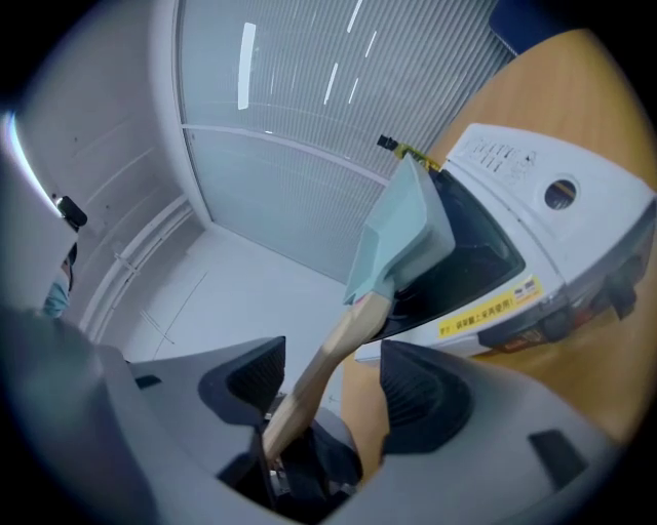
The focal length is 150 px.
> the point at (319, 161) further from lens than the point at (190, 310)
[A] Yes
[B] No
[B] No
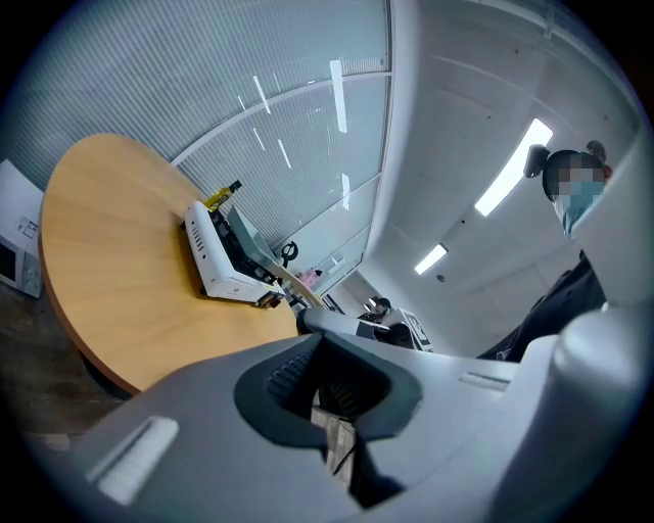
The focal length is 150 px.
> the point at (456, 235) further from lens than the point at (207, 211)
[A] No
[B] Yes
[B] Yes
